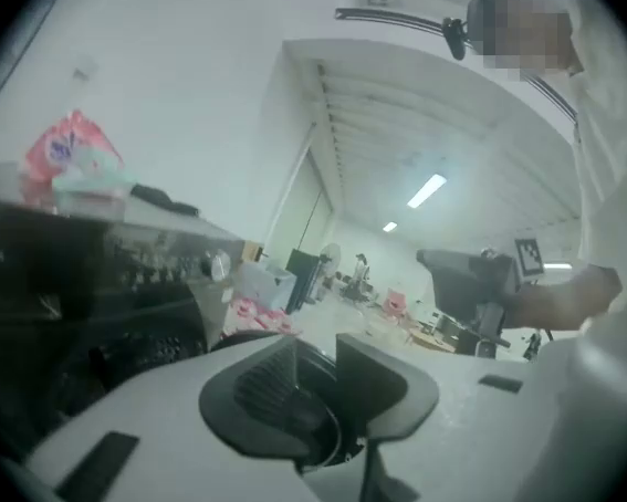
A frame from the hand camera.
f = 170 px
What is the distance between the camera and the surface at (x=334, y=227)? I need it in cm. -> 645.8
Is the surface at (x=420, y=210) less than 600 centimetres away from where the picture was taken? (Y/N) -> Y
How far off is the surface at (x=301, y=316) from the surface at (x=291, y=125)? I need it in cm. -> 296.6
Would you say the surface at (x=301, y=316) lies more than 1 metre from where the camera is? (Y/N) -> Y
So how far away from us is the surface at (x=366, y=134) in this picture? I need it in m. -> 2.069
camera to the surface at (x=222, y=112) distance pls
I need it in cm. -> 85.0
